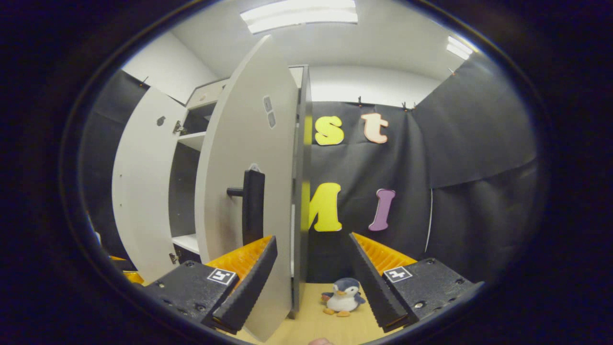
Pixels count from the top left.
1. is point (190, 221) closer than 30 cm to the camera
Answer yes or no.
no
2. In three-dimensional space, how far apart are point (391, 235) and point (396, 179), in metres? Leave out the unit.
0.395
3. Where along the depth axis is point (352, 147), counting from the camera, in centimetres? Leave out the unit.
88.6
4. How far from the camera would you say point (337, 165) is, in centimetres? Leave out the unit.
87.3
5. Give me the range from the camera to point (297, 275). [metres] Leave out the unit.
0.306
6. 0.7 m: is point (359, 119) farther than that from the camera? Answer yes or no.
yes
